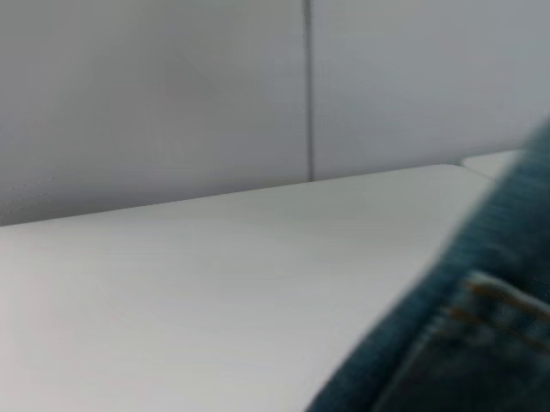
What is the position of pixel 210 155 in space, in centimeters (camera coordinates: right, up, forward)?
(-7.9, 5.9, 59.0)

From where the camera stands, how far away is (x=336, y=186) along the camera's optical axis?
2.016 feet

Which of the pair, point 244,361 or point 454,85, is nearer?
point 244,361

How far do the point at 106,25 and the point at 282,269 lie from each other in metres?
0.29

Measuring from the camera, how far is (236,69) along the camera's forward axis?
0.56 metres

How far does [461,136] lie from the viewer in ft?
2.25

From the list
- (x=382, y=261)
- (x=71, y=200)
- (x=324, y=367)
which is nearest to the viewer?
(x=324, y=367)

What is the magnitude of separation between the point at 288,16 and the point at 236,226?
0.23 m

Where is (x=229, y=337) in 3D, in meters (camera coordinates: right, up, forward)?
(-0.034, -0.087, 0.347)

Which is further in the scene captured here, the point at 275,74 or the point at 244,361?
the point at 275,74

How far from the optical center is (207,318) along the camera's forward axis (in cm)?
36.7

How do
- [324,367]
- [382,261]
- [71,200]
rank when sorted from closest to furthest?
[324,367], [382,261], [71,200]

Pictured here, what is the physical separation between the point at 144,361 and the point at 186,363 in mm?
26

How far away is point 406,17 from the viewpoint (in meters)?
0.59

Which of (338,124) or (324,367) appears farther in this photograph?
(338,124)

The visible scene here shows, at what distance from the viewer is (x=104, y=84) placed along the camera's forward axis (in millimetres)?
525

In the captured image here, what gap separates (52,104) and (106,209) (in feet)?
0.41

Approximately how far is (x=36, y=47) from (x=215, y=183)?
0.23 metres

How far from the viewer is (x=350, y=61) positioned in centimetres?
59.2

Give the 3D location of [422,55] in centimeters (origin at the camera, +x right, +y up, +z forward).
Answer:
(16.6, 17.9, 61.6)

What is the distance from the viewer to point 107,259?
452mm

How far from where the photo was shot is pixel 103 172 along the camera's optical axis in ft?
1.85
